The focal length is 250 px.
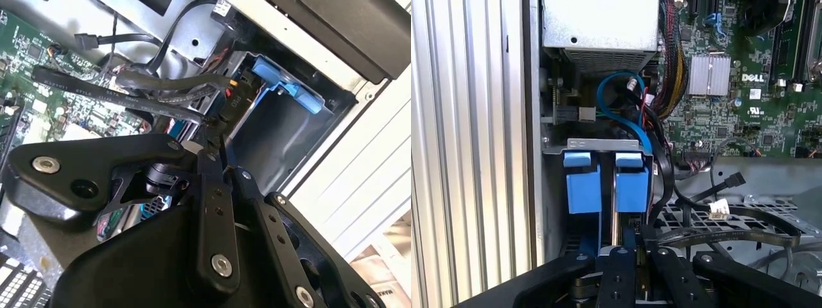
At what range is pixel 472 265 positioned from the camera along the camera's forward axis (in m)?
0.33

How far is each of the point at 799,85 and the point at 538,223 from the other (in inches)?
11.76

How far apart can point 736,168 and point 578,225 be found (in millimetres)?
208

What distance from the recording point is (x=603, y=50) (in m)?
0.14

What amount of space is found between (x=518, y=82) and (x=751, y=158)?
0.30 meters

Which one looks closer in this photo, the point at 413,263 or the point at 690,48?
the point at 690,48

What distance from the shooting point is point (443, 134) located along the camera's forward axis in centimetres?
29.9

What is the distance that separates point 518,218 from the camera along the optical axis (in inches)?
12.77

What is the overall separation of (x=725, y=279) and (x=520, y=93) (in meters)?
0.28

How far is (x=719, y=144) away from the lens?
0.30m

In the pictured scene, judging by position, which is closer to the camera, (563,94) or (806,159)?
(563,94)

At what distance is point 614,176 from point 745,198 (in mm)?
236

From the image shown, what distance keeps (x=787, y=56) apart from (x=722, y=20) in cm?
7.8

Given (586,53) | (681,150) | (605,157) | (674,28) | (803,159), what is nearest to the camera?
(586,53)

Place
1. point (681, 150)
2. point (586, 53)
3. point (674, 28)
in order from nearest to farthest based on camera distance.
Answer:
point (586, 53) < point (674, 28) < point (681, 150)

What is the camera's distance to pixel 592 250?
0.823ft

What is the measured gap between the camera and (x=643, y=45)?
0.455 feet

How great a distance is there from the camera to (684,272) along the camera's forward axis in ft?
0.31

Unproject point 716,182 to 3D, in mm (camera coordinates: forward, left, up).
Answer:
(319, -125, -33)

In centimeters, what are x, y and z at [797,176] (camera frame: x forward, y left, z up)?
(32.4, -23.3, -2.5)

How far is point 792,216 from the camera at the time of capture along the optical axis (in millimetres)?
284

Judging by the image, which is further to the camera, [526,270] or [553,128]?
[526,270]

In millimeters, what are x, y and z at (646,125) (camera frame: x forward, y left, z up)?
(224, -27, 28)
